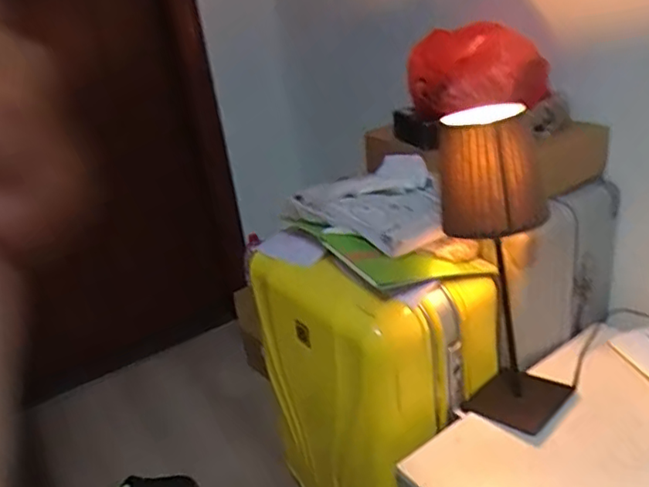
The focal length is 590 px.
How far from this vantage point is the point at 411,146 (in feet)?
3.681

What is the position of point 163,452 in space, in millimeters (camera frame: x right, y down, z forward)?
(-389, 505, 1421)

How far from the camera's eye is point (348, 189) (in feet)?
3.357

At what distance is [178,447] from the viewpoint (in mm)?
1427

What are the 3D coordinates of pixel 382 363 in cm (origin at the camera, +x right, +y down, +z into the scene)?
(8.5, 17.7, 86.5)

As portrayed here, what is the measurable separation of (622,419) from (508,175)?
0.415 metres

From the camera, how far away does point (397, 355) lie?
0.858m

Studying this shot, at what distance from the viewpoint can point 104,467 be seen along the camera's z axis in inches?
54.95

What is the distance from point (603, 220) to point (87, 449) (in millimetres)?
1263

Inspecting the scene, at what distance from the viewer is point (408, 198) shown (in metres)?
1.019

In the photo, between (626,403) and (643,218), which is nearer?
(626,403)

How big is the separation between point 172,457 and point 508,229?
103.0 centimetres

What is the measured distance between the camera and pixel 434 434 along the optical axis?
0.901 metres

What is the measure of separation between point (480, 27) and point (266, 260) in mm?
541

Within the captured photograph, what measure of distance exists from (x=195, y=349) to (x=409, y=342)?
3.728ft

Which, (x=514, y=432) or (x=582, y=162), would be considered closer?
(x=514, y=432)

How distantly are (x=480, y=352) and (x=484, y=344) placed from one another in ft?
0.052

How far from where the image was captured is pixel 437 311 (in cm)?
86.2

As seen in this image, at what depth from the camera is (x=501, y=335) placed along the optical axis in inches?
36.33

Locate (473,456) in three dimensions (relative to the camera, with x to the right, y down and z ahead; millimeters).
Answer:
(213, 305, 842)
